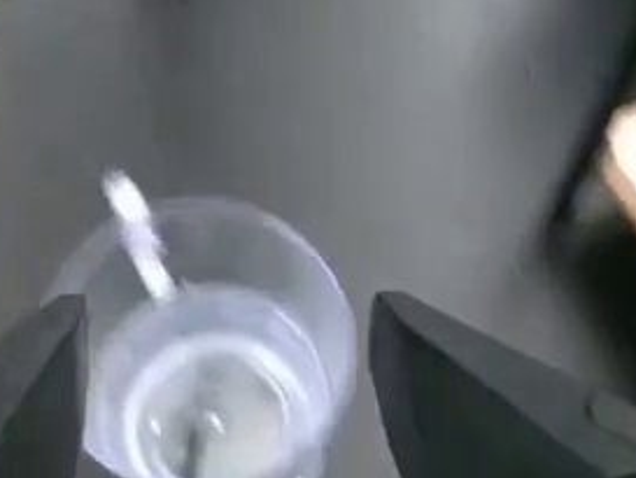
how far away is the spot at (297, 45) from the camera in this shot 0.34 metres
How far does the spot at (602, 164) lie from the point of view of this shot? 0.26 metres
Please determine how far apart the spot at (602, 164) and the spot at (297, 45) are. 0.14 metres
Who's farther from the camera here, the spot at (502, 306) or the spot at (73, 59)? the spot at (73, 59)
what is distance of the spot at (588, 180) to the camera 0.27 metres
